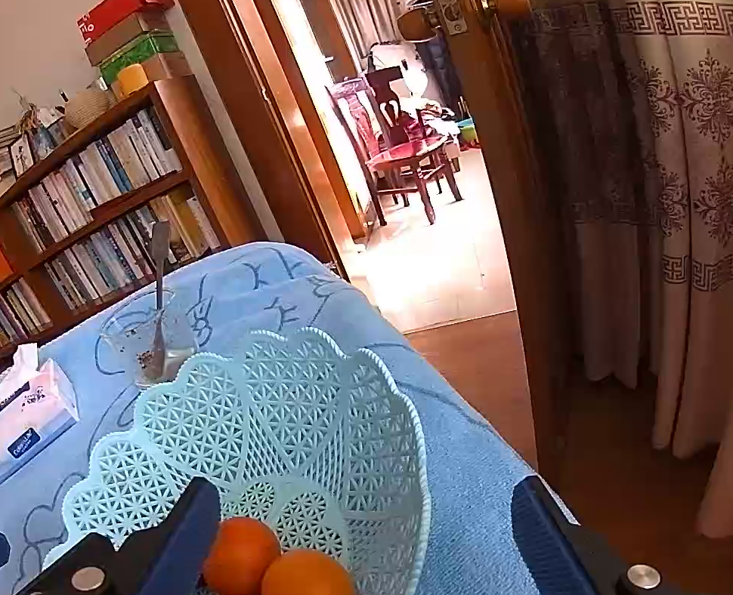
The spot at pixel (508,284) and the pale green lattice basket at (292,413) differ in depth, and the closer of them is the pale green lattice basket at (292,413).
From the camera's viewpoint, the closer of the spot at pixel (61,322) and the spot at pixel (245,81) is the spot at pixel (245,81).
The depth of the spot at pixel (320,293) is 38.8 cm.
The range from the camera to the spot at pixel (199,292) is 48.7 cm.
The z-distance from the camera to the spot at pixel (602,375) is 103.7 cm.
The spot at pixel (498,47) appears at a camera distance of 59.9 cm.
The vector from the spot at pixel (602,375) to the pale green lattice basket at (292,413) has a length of 102.1 cm.
